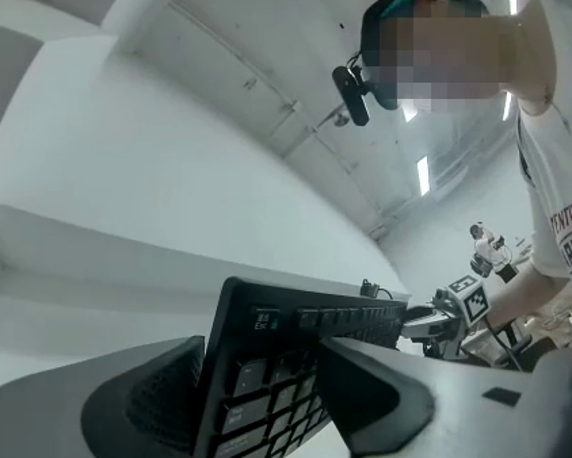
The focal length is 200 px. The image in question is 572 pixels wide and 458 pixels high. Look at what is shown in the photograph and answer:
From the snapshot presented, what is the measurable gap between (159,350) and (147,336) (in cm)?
38.8

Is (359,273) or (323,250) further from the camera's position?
(359,273)

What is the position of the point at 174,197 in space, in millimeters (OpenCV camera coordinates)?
(-252, -75, 421)

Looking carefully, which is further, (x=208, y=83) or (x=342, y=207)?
(x=342, y=207)

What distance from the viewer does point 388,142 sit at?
268.3cm

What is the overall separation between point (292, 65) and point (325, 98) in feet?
1.67

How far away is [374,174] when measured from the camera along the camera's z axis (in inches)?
119.74

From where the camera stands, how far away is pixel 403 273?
418.4 cm

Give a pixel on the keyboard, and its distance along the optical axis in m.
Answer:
[263,361], 0.075 m

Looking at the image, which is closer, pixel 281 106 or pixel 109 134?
pixel 109 134

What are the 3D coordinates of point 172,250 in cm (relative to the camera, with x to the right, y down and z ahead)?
(-20.1, 3.7, 33.0)

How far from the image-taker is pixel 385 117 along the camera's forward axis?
7.708ft

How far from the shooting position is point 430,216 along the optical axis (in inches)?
167.56

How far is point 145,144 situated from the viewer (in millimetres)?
461

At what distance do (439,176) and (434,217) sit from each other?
91.2 cm

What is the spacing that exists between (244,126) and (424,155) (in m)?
3.17

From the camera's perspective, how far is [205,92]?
56.60 inches

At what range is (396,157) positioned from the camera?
9.754ft
